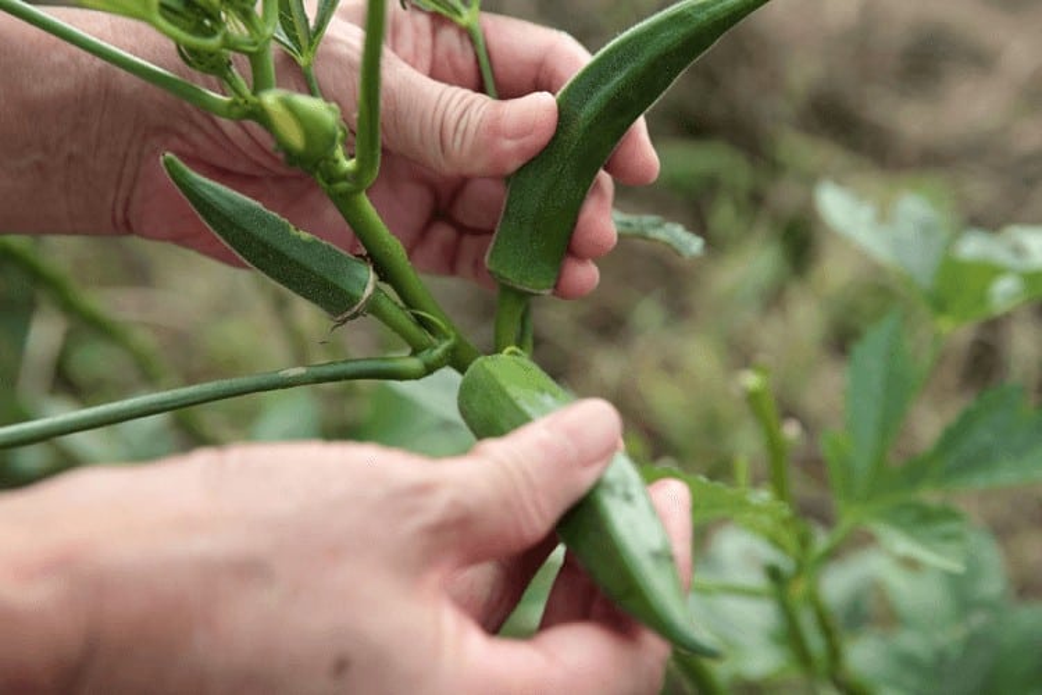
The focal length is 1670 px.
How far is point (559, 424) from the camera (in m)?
0.415
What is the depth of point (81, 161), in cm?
59.6
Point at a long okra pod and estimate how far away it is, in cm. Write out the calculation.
Pixel: (600, 513)
Opposite edges: (481, 357), (703, 652)
Size in the image = sqrt((703 - 481)^2 + (652 - 357)^2) = 369 px
Real size: about 9.2 cm
Depth = focal length * real size / size in the image = 1670 * 9.2 / 369 = 41.6 cm
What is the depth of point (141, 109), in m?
0.576
